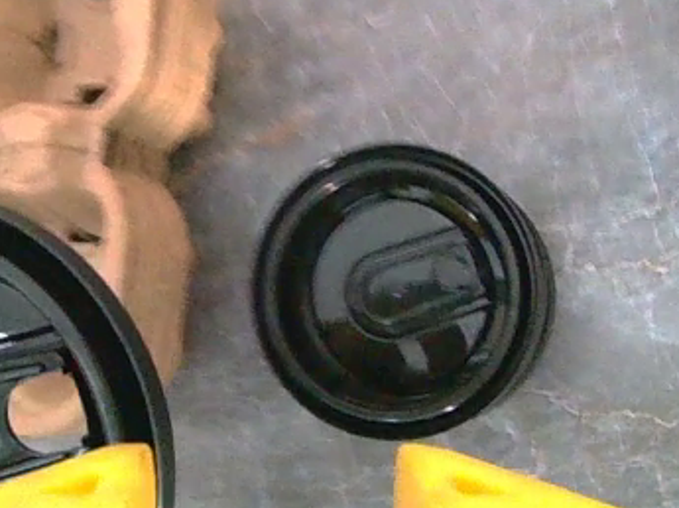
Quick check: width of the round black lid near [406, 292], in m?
0.088 metres
